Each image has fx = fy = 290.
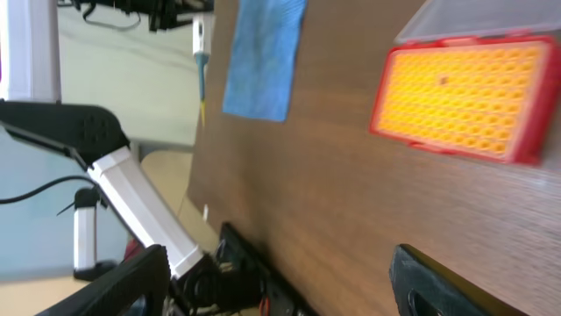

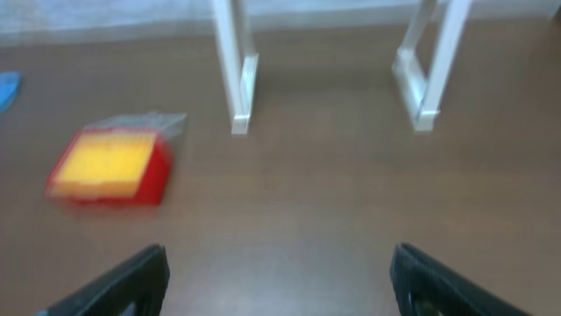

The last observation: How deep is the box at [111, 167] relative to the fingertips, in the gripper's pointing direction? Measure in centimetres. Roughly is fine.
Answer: About 23 centimetres along the axis.
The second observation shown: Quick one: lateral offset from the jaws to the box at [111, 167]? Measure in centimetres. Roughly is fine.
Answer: 21 centimetres left, more or less.
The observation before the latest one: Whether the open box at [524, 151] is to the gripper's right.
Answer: yes
